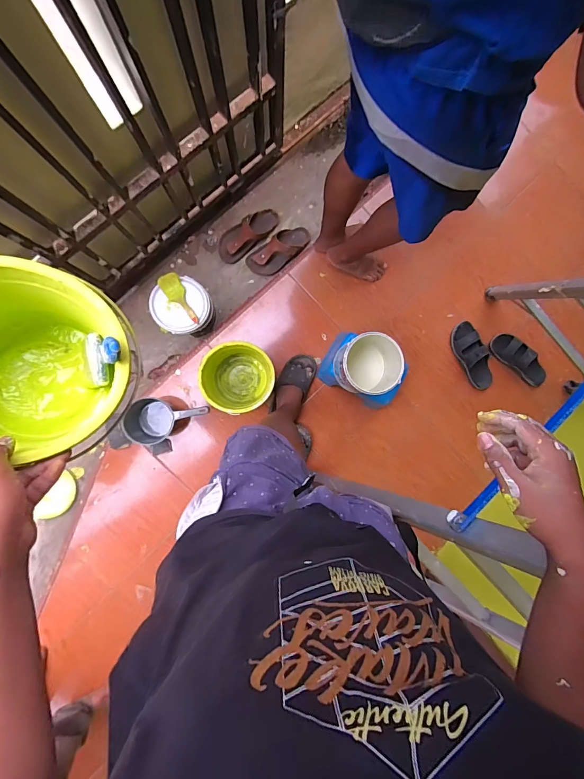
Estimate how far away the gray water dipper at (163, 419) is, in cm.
127.5
